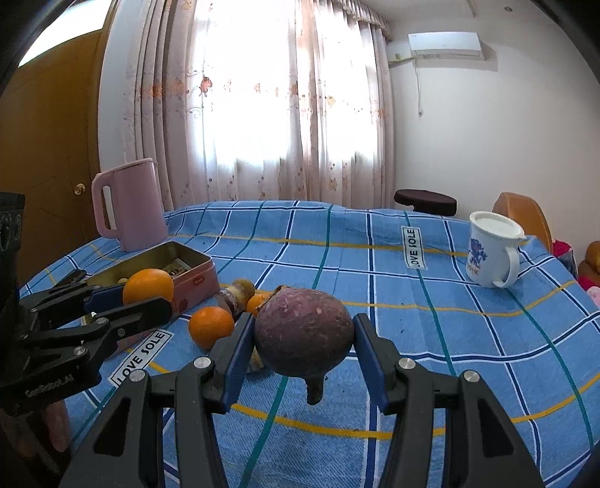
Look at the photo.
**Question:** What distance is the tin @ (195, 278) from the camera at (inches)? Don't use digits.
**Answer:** ten inches

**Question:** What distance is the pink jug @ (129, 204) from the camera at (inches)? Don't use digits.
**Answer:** sixteen inches

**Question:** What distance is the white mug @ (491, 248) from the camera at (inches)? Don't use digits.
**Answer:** ten inches

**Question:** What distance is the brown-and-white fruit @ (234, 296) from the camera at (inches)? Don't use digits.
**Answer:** ten inches

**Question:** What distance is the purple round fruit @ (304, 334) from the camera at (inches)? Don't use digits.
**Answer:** four inches

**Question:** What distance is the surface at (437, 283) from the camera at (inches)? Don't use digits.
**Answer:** eleven inches

